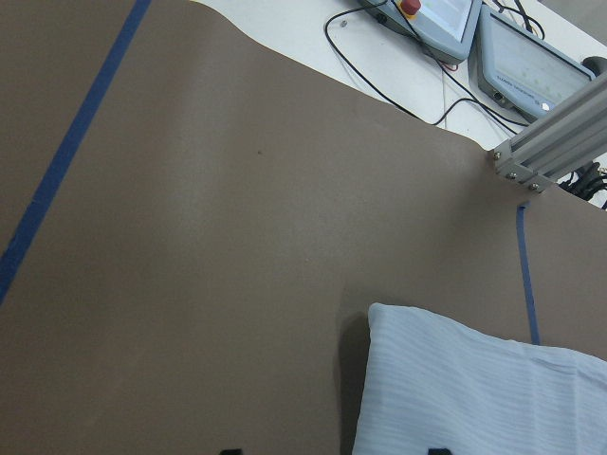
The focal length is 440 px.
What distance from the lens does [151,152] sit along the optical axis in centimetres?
30.1

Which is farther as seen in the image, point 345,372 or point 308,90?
point 308,90

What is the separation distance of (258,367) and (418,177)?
23.5cm

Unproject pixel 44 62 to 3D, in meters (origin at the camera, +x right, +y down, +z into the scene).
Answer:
(-0.175, -0.113, 0.295)

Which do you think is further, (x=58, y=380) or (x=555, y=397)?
(x=555, y=397)

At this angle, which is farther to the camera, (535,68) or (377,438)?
(535,68)

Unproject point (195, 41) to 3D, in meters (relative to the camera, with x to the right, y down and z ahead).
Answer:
(-0.088, -0.155, 0.361)

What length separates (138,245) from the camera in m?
0.271

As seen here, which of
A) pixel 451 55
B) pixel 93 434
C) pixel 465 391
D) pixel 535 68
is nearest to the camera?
pixel 93 434

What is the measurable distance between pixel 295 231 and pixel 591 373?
29.8 cm

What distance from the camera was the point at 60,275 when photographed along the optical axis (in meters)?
0.245

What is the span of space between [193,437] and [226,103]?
9.39 inches

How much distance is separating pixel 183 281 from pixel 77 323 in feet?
0.205

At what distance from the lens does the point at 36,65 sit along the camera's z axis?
0.956 feet

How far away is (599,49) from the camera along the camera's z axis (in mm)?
1053

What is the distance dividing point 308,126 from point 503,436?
0.286 metres

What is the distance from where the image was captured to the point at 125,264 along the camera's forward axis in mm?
263

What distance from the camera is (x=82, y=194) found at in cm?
26.9

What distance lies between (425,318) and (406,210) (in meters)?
0.105

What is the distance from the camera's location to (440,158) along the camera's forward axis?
0.436 metres

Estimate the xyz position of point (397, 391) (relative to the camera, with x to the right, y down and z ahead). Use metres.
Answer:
(0.059, 0.101, 0.276)

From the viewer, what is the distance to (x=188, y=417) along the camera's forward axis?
0.797 ft

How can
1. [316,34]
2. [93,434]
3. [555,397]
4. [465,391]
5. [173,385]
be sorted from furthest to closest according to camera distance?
[316,34] → [555,397] → [465,391] → [173,385] → [93,434]
